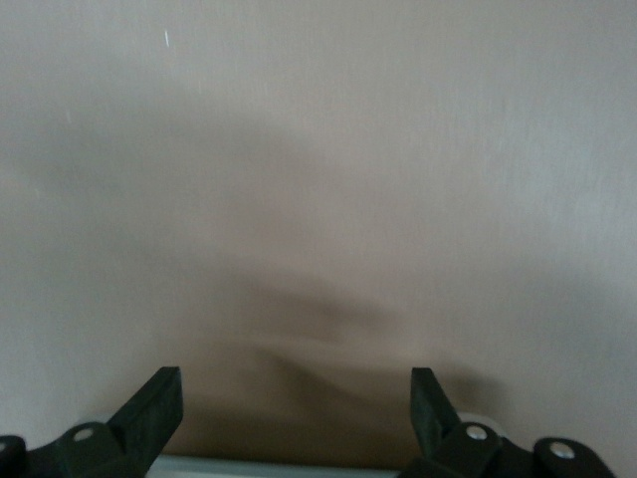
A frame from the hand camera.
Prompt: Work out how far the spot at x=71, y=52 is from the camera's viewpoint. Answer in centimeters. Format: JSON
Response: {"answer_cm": 16.8}

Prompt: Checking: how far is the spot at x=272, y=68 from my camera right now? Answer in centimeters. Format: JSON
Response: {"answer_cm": 16.5}

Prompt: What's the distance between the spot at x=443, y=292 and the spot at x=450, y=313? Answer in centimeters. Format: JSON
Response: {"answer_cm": 1.2}

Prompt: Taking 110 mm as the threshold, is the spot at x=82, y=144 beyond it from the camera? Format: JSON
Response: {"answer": true}

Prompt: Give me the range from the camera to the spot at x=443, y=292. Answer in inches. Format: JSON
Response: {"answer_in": 7.3}

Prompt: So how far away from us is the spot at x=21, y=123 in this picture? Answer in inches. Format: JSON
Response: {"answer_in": 7.0}

